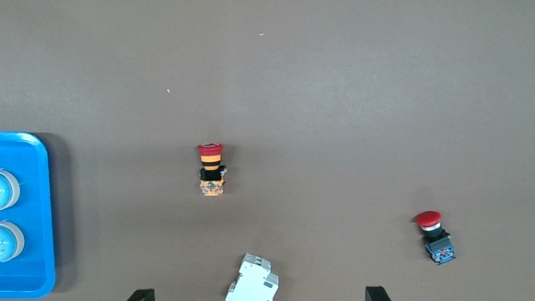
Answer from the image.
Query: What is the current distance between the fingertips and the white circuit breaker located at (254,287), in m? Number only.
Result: 0.41
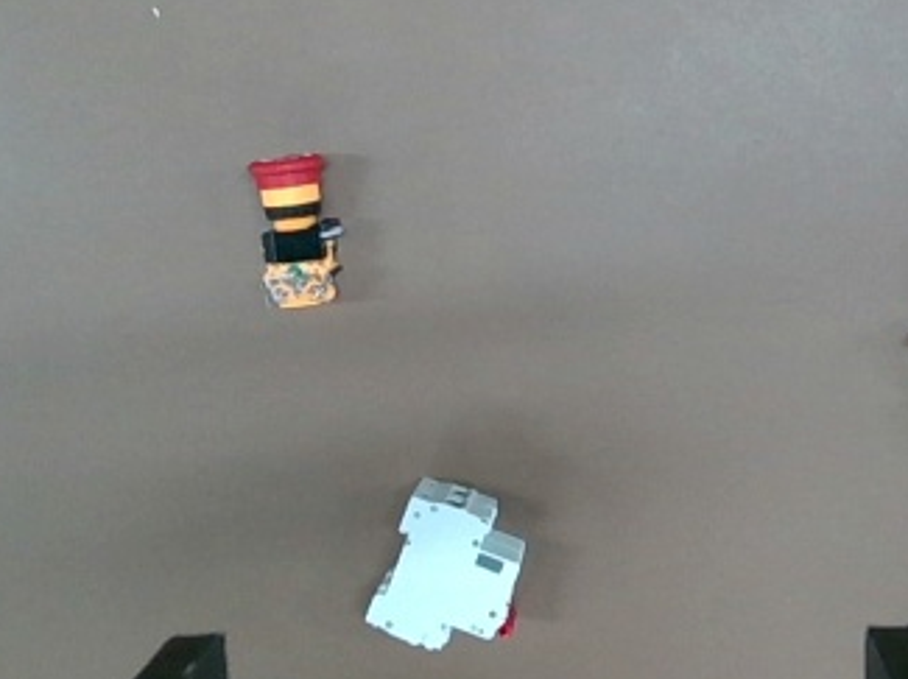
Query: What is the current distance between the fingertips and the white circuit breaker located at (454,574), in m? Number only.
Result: 0.42
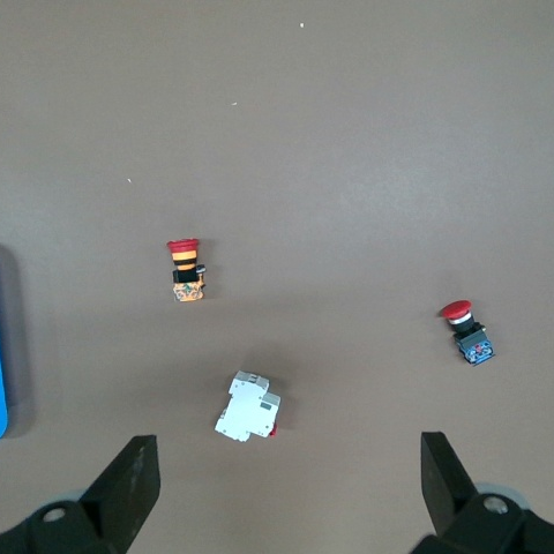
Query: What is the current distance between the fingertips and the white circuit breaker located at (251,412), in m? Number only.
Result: 0.42
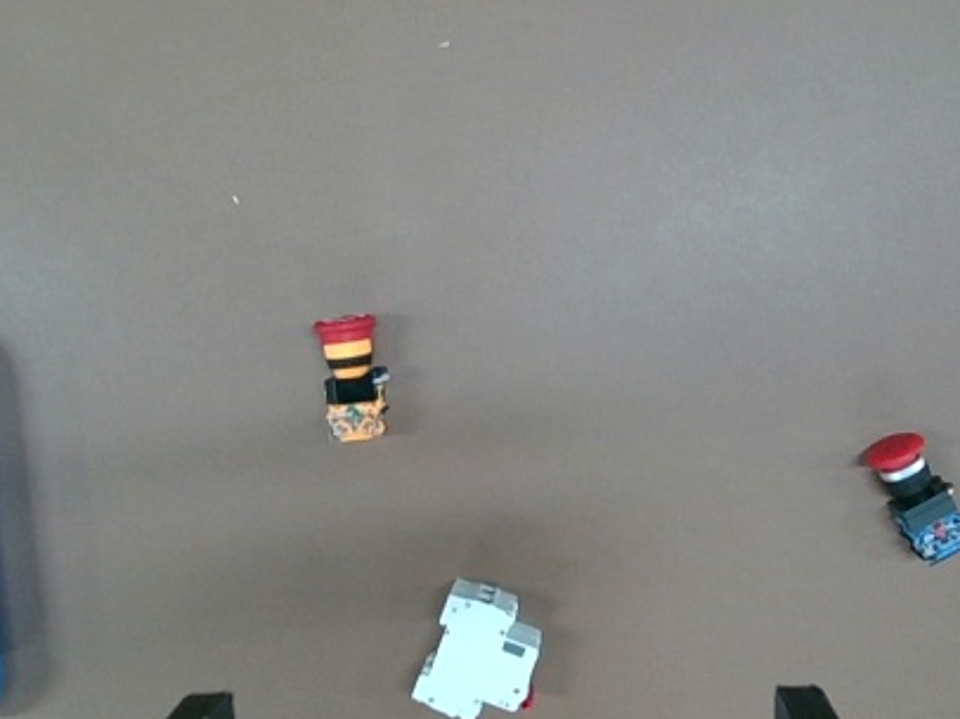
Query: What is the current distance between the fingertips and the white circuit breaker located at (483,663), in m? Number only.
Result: 0.43
